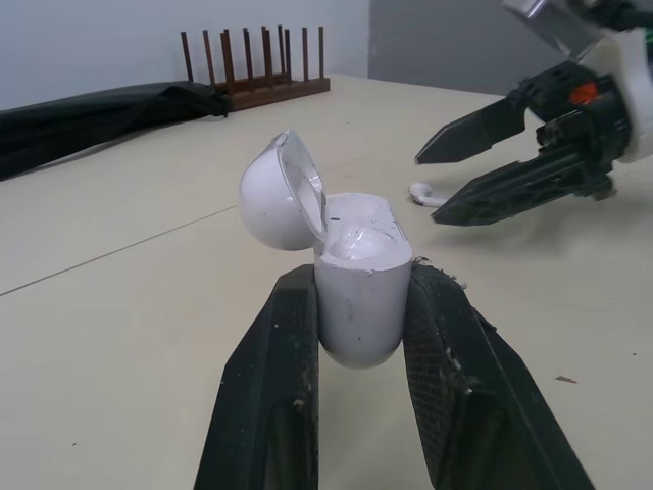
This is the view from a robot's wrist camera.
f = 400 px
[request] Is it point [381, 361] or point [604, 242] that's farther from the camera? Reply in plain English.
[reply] Point [604, 242], it's more distant.
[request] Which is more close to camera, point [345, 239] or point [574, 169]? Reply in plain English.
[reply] It looks like point [345, 239] is nearer.
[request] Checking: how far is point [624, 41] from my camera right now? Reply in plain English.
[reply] 18.3 cm, roughly.
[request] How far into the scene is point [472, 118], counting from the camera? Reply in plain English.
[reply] Somewhere near 25.7 cm.
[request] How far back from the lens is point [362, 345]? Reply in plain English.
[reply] Somewhere near 8.4 cm.
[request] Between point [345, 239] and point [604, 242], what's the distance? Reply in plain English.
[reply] Best guess: 21.7 cm.
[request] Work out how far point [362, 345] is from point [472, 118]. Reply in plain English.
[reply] About 22.0 cm apart.
